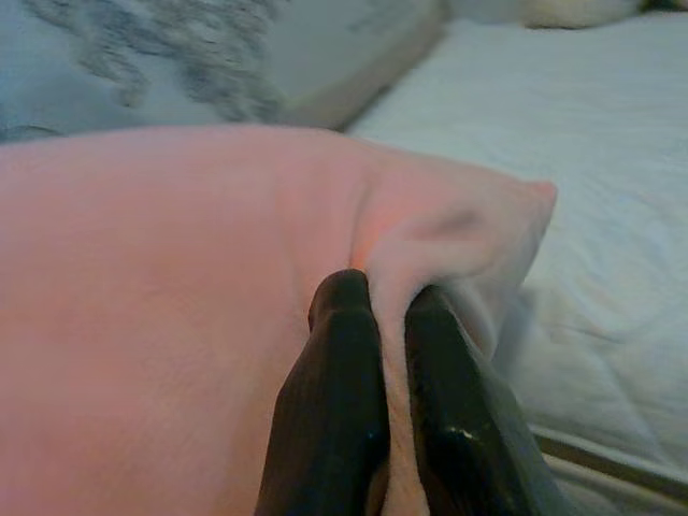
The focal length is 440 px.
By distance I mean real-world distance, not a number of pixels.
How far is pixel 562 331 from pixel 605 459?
0.317 ft

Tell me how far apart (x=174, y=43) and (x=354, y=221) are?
0.43 metres

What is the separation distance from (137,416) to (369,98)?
81.4cm

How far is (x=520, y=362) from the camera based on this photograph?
1.174 feet

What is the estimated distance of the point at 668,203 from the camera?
0.48 meters

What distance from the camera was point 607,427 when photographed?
329mm

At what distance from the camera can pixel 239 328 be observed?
9.6 cm

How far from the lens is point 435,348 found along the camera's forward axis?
0.214 ft

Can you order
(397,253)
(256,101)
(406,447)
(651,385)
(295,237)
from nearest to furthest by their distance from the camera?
(406,447), (397,253), (295,237), (651,385), (256,101)

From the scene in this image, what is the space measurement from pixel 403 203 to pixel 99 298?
78mm

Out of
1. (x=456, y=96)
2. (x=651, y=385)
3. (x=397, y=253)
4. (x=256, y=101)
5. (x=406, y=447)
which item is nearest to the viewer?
(x=406, y=447)

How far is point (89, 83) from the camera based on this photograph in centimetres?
38.2

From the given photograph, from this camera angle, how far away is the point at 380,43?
0.87m

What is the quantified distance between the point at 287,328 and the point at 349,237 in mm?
30

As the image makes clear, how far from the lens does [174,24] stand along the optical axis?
1.496ft

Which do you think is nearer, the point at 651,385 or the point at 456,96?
the point at 651,385

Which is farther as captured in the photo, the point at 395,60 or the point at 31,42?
the point at 395,60

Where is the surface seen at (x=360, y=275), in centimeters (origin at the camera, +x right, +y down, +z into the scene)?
(0.4, 0.4, 8.8)

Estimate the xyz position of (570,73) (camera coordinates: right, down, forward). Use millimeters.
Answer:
(474, -372, 905)

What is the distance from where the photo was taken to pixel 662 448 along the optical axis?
317 millimetres

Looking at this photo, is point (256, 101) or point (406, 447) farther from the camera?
point (256, 101)

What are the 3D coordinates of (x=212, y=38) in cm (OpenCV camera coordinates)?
(-14.3, -24.3, 49.6)

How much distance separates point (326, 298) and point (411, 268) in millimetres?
16
